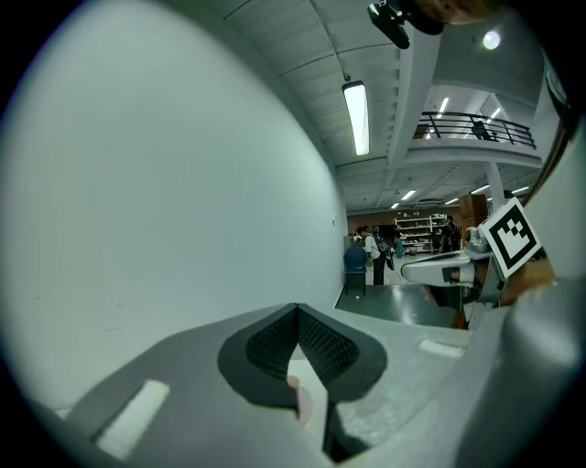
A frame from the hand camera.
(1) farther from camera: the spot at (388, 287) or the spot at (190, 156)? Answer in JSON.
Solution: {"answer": "spot at (388, 287)"}
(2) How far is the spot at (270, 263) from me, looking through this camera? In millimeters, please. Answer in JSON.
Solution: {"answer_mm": 622}
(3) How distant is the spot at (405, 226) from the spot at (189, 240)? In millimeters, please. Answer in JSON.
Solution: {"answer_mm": 5043}
